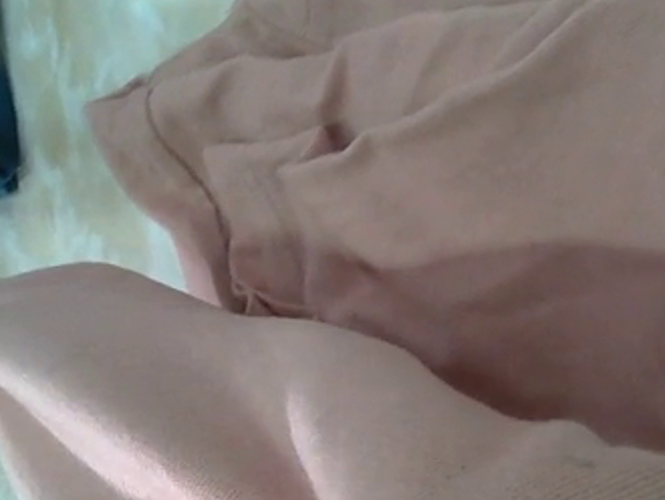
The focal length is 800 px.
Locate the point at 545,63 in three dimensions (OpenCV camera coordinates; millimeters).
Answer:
(40, -35, 150)

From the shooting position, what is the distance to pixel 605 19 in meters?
0.14

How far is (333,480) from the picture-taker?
0.293ft

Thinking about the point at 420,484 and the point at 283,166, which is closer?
the point at 420,484

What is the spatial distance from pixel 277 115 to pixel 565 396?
111mm

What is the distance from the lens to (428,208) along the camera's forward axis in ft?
0.58

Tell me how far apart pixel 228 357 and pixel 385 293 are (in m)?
0.07

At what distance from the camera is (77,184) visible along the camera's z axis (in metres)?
0.37

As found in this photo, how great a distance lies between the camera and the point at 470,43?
0.17m

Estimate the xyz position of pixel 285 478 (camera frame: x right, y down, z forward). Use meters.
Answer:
(-0.007, 0.032, 0.109)

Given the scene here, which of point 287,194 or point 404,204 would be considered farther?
point 287,194

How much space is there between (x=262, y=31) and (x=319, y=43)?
23 mm

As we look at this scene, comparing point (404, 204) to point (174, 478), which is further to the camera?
point (404, 204)

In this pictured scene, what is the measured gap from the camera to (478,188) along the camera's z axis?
0.17m

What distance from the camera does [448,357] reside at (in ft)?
0.59

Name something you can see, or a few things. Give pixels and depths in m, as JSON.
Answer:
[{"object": "pink t-shirt", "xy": [585, 257], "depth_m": 0.150}]

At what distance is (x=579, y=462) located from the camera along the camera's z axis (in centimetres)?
6.8

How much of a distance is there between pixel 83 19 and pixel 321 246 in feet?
0.61
